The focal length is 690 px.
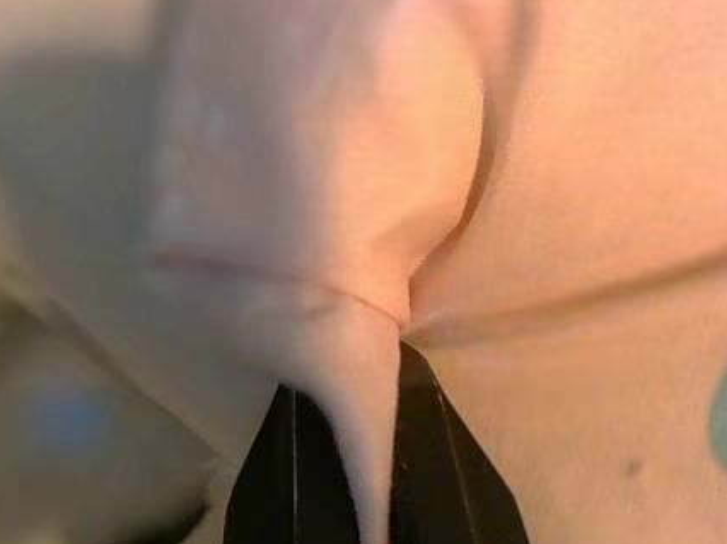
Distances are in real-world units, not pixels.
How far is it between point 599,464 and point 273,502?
0.048 meters

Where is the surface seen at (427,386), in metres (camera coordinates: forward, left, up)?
(0.079, -0.007, -0.013)

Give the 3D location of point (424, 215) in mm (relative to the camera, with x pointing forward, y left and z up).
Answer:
(85, -7, 7)

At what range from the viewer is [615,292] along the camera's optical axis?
3.76 inches

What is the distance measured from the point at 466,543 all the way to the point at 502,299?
3.5 centimetres

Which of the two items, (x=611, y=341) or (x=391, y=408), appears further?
(x=611, y=341)

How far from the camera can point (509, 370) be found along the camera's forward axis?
9.9 cm

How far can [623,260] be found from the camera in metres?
0.094

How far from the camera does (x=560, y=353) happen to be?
0.324ft

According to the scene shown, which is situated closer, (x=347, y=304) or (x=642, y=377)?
(x=347, y=304)

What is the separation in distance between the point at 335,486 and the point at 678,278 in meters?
0.054

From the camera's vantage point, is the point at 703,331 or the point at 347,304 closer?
the point at 347,304

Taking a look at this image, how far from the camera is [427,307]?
0.306ft

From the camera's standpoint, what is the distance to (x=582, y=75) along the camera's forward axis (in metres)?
0.084

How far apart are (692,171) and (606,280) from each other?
0.017 m

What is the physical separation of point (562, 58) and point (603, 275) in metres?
0.029

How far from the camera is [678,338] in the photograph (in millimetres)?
98

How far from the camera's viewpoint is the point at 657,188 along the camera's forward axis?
9.1 centimetres

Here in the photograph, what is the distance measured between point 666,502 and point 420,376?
0.043 metres

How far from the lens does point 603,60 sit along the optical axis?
8.4 centimetres

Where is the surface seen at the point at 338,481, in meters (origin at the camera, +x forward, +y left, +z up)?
(0.073, 0.003, -0.022)
